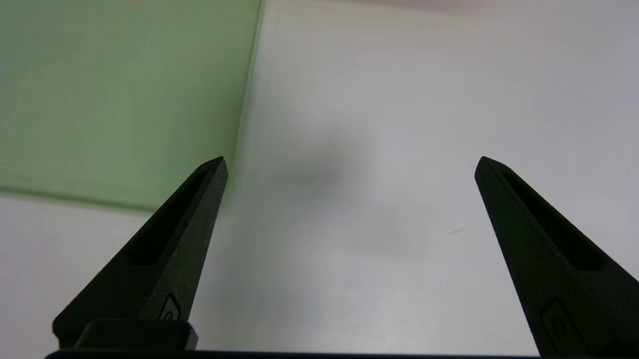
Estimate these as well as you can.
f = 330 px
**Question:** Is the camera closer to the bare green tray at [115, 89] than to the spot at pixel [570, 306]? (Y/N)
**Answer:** N

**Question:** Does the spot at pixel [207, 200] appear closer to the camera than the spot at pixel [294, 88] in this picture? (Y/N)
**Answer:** Y

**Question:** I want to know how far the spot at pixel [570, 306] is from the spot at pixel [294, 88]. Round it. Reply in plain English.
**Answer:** Straight-line distance, the spot at pixel [570, 306] to the spot at pixel [294, 88]: 11 in.

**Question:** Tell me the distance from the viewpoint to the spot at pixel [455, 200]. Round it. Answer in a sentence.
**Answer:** The distance between the lens and the spot at pixel [455, 200] is 11 in.

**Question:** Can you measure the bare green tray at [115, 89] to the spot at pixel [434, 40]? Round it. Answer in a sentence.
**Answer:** The straight-line distance between the bare green tray at [115, 89] and the spot at pixel [434, 40] is 12 in.

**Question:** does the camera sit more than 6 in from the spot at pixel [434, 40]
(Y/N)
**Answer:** Y

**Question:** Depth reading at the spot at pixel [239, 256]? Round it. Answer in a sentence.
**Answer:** Measured from the camera, the spot at pixel [239, 256] is 11 in away.

